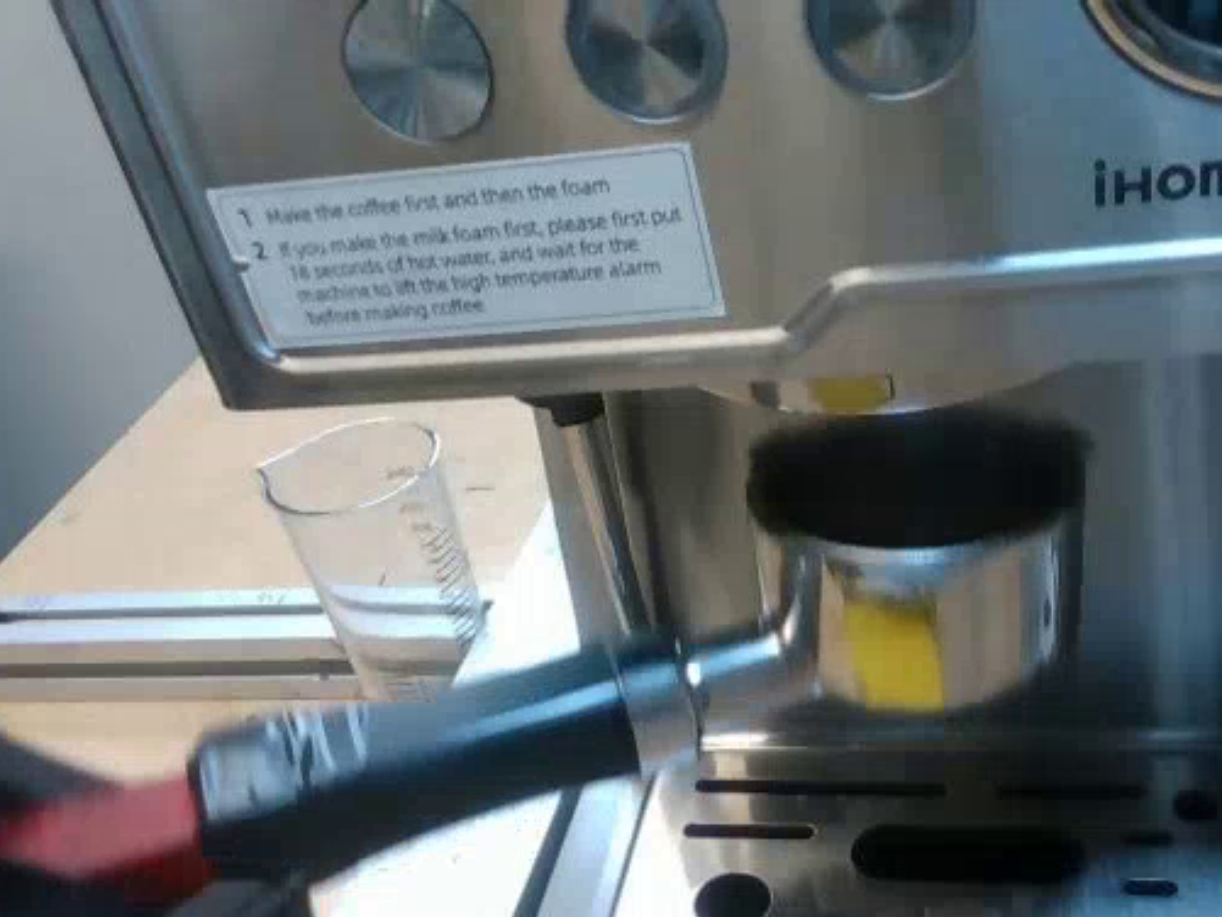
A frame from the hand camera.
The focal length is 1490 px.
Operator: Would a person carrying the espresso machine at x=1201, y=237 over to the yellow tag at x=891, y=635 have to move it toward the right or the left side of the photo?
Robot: left
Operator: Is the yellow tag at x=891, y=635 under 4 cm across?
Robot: yes
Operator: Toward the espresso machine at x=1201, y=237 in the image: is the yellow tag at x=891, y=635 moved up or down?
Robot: up
